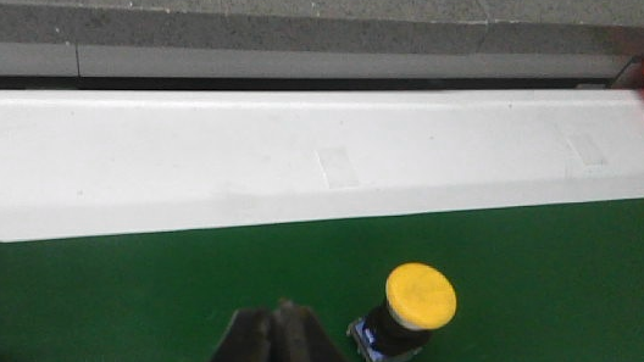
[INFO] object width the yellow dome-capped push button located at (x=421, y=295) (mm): 35
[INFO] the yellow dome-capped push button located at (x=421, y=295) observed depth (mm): 307
